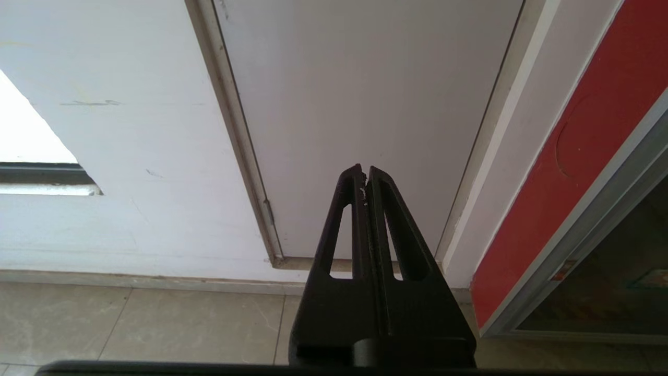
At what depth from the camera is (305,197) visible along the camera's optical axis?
2.940 feet

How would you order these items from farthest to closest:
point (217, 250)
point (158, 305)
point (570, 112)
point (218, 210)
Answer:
1. point (158, 305)
2. point (217, 250)
3. point (218, 210)
4. point (570, 112)

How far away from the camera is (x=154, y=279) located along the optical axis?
1.210 metres

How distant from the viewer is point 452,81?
629mm

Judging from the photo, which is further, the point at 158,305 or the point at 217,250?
the point at 158,305

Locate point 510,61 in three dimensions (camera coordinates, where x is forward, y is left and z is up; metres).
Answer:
(0.597, -0.310, 0.227)

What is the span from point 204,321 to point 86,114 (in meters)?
0.783

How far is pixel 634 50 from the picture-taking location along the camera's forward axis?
1.526 ft

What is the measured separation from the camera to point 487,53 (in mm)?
588

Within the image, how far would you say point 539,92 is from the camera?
23.58 inches

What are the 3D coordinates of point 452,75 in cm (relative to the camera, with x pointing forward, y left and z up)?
(62.2, -21.6, 20.9)

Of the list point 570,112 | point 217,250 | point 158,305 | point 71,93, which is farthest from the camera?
point 158,305

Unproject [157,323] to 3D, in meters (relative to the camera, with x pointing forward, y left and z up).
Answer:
(1.178, 0.617, -0.465)

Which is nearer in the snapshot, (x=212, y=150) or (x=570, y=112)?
(x=570, y=112)

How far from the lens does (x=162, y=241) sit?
40.86 inches

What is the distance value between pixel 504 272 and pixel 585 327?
12.34 inches

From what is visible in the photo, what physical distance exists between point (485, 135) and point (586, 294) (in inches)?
17.49

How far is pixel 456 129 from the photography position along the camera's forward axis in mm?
712

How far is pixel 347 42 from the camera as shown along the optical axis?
586 mm

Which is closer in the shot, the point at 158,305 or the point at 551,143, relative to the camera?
the point at 551,143

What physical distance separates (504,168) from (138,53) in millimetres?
752

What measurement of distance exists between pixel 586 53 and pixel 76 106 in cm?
93.9

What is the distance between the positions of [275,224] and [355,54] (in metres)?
0.562
